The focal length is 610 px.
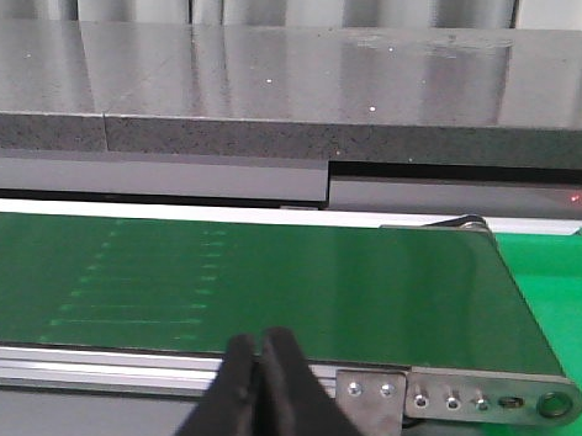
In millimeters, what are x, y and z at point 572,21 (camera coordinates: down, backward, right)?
(-350, -1119, 500)

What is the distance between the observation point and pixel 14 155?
615 millimetres

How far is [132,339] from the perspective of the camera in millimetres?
309

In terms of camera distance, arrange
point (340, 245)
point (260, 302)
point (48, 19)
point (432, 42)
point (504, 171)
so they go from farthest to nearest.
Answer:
point (48, 19) → point (432, 42) → point (504, 171) → point (340, 245) → point (260, 302)

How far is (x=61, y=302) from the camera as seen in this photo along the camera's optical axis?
0.337m

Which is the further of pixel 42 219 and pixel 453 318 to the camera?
pixel 42 219

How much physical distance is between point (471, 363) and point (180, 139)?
0.376m

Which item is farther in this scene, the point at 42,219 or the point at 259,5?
the point at 259,5

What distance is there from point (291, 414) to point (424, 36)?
3.431 feet

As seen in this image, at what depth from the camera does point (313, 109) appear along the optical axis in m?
0.617

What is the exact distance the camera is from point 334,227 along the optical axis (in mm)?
433

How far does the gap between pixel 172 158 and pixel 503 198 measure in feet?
1.093

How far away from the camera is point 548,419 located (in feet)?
0.981

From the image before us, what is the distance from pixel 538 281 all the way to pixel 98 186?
1.400 ft

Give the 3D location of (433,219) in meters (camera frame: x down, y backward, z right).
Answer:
(0.002, -0.609, 0.140)

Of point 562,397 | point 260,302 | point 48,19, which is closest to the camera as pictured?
point 562,397

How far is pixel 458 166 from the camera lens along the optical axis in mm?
611

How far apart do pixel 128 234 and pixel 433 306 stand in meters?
0.206

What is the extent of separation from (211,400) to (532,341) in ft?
0.886

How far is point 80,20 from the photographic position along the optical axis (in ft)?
3.826

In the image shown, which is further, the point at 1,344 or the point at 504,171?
the point at 504,171

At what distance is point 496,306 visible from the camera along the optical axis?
0.348 m

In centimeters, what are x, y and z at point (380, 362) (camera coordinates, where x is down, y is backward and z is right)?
(7.1, -30.0, 4.3)
